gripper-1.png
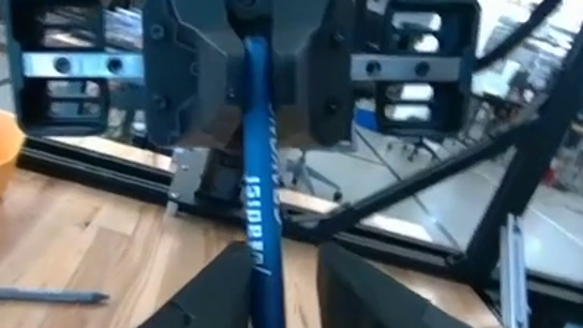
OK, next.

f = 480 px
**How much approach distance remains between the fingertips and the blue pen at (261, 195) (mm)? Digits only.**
9

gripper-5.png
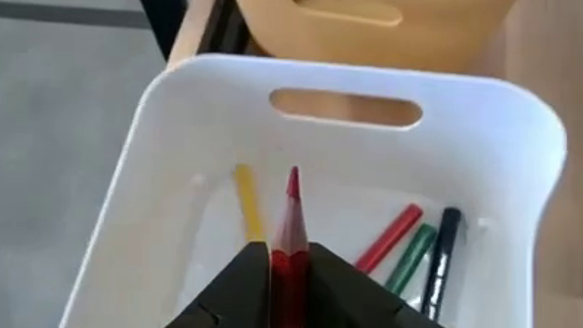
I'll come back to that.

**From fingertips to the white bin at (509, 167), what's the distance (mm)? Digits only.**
97

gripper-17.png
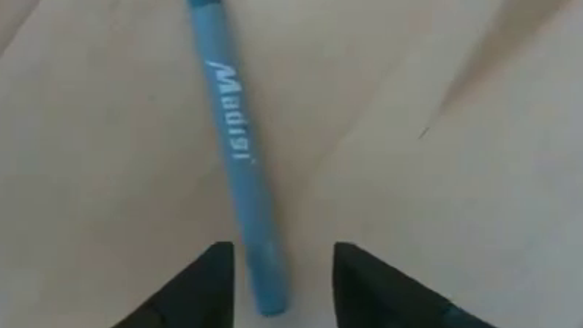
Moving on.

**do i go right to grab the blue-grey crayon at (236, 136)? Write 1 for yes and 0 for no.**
0

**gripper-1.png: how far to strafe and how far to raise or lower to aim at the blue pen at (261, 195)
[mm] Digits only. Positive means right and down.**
[-7, -14]

